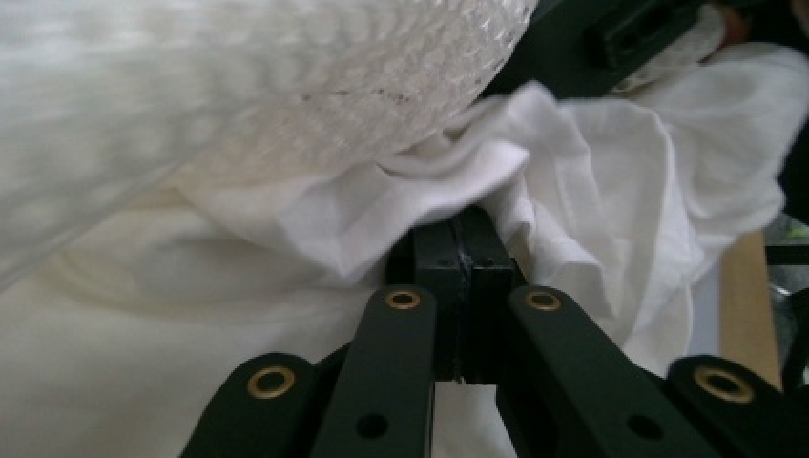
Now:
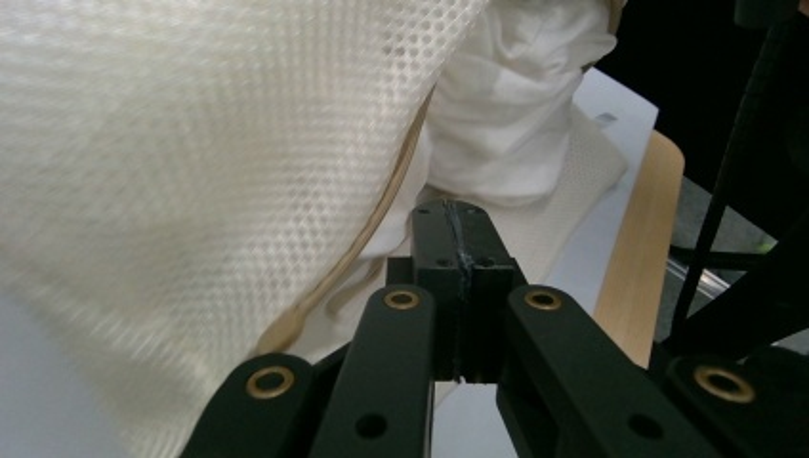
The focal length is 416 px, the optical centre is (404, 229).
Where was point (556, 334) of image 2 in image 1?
on the gripper
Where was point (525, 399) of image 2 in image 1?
on the gripper
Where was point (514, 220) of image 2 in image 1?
hidden
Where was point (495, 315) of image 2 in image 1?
on the gripper
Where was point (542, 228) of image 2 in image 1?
hidden
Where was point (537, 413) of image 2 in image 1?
on the gripper
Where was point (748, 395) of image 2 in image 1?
on the gripper
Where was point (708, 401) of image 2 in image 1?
on the gripper
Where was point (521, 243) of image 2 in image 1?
hidden
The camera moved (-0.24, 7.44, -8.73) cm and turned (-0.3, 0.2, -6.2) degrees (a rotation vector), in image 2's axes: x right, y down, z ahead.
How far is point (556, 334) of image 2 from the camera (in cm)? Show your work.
Same point in image 1: it moves with the camera, so can't triangulate
Estimated depth ≈ 6.3 cm
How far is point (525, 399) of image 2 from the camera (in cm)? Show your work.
Same point in image 1: it moves with the camera, so can't triangulate
Estimated depth ≈ 7.3 cm
